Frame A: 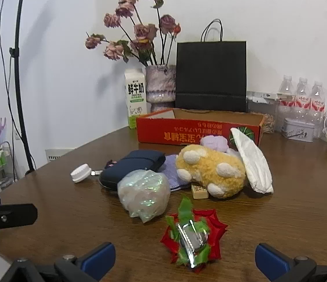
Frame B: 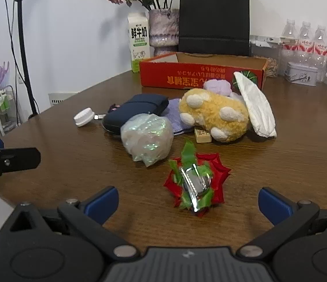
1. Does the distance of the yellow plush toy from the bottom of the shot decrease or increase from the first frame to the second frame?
increase
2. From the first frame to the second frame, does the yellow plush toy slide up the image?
yes
